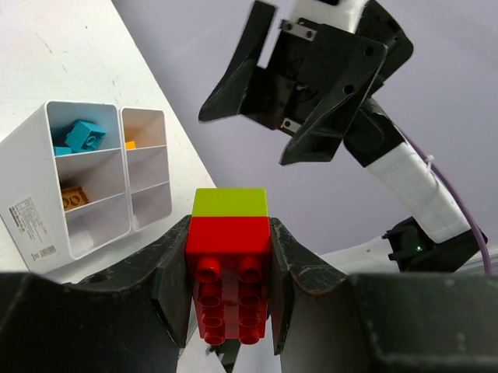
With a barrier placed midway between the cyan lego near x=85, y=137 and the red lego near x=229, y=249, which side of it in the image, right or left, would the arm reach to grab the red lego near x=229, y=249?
right
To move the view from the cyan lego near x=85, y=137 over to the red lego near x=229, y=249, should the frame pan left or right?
right
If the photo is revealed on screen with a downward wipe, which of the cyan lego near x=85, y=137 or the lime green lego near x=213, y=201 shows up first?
the cyan lego
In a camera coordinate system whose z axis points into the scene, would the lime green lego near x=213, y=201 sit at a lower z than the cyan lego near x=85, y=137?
yes
